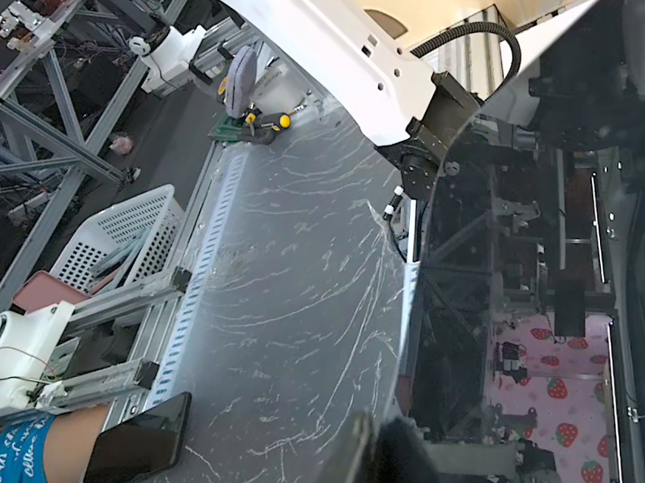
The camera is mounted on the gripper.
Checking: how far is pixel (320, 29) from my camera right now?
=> Somewhere near 33.2 centimetres.
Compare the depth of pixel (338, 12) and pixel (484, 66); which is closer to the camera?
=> Pixel (338, 12), I think.
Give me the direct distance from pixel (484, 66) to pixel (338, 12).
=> approx 32.2 centimetres
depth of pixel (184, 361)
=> I'd say 70.9 centimetres.
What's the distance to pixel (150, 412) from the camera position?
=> 69.5 centimetres.
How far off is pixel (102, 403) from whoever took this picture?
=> Roughly 80.7 centimetres.
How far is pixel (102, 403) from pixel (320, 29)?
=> Best guess: 64.9 centimetres.
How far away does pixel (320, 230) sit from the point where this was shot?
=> Maybe 65.0 centimetres.
